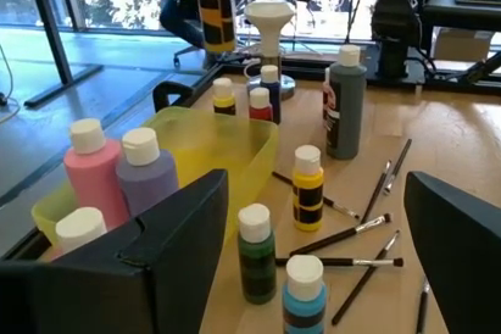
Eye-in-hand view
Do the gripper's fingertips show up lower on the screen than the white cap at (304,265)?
No.
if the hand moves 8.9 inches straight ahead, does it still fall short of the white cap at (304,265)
No.
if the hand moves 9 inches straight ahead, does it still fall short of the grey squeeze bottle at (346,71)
Yes.
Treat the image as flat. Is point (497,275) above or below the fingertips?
Point (497,275) appears below the fingertips in the image.
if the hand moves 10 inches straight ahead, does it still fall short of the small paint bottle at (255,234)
No.
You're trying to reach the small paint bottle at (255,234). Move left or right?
It's left for the small paint bottle at (255,234).
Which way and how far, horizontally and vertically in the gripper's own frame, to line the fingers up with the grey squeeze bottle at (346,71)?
Move the gripper 7.7 centimeters to the right and 6.4 centimeters down.
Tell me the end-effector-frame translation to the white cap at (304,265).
Using the gripper's own axes, the move from the fingertips to the white cap at (304,265) is 0.8 centimeters to the right, 14.4 centimeters down and 13.8 centimeters forward.
